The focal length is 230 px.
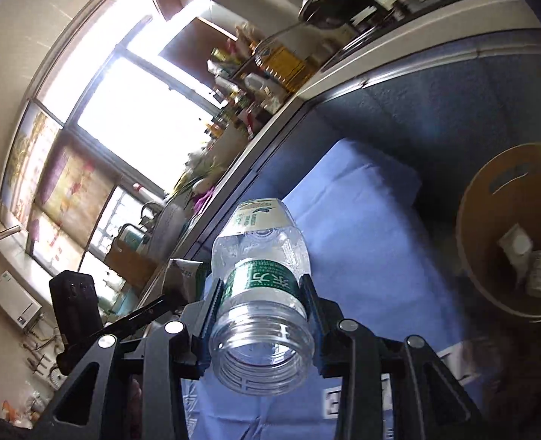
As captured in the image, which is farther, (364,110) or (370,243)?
(364,110)

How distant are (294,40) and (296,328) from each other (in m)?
1.348

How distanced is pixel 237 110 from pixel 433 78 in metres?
1.196

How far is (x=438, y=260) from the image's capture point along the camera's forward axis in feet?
0.621

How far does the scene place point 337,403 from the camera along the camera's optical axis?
6.88 inches

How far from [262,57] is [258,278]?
1147mm

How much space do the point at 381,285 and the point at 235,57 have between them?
132.2 centimetres

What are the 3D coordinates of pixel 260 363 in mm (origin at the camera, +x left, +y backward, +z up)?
(4, -81, -58)

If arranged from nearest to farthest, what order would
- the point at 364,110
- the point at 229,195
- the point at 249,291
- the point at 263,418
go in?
the point at 249,291 → the point at 263,418 → the point at 364,110 → the point at 229,195

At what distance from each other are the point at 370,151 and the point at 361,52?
0.845 feet

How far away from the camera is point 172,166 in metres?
1.440

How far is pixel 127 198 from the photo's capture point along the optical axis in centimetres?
148.7

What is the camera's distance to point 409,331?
0.532 ft

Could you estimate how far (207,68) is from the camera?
1234 millimetres

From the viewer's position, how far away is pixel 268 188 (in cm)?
94.8

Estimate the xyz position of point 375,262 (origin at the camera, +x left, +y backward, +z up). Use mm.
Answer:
(-118, -238, -47)

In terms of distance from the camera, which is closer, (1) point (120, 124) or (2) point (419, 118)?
(2) point (419, 118)

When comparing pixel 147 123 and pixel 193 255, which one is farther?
pixel 147 123

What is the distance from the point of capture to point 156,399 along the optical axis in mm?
41

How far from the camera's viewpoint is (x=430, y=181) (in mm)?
656

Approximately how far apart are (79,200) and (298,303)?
1.892 meters

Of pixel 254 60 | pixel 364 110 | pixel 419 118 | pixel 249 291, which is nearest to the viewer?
pixel 249 291

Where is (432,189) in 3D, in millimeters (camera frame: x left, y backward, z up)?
(-588, -680, 113)
